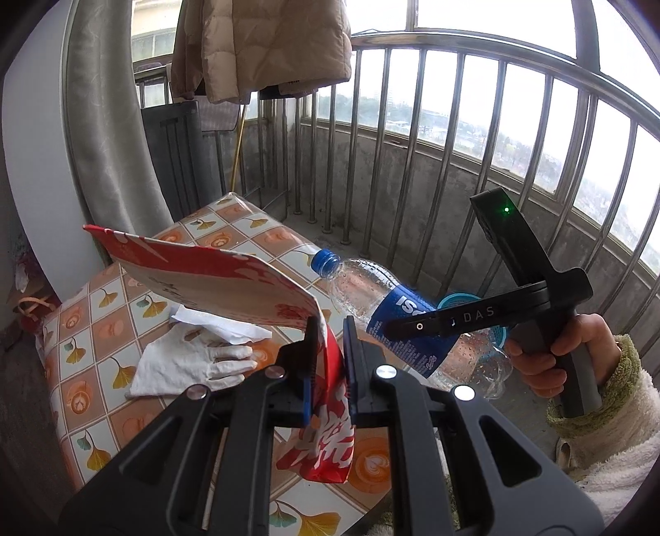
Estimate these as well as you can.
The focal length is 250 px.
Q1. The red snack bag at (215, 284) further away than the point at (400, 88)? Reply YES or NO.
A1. NO.

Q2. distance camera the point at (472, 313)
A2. 0.146 m.

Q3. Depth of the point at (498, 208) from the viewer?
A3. 0.156 m.

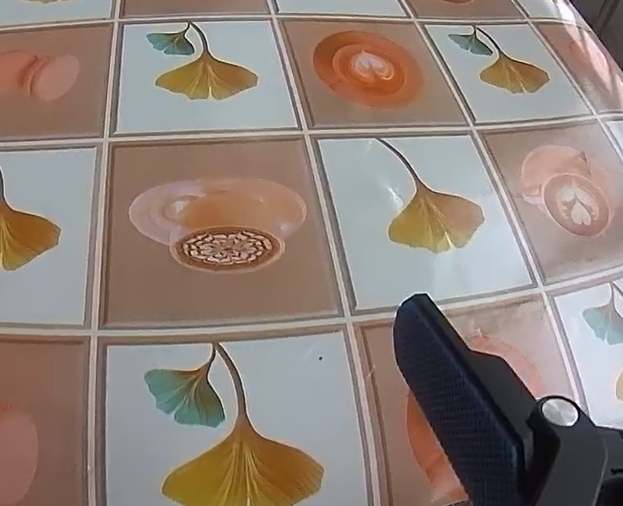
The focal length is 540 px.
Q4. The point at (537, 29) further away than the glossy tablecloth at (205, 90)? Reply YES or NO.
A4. YES.

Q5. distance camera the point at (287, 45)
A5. 0.294 m.

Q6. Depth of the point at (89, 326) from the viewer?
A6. 0.189 m.

